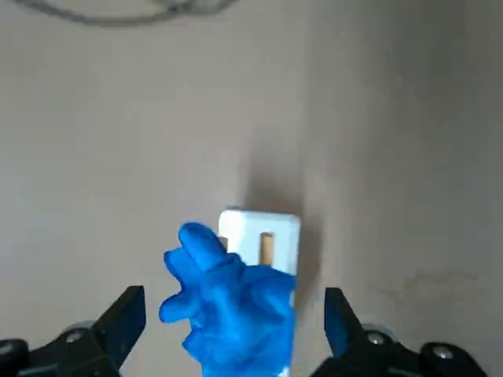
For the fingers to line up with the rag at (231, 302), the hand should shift 1.1 cm to the left.
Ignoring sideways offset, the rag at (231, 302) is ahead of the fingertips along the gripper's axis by 8.8 cm.
